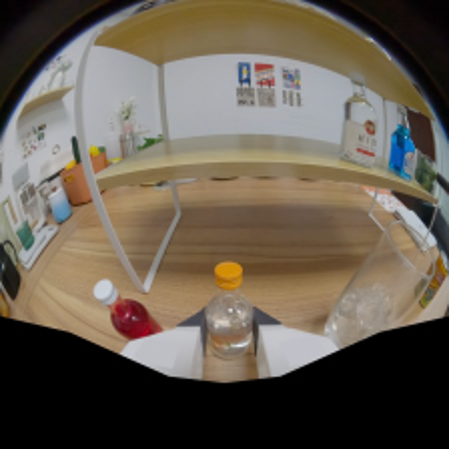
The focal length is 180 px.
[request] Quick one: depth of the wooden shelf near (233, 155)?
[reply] Around 12.2 centimeters
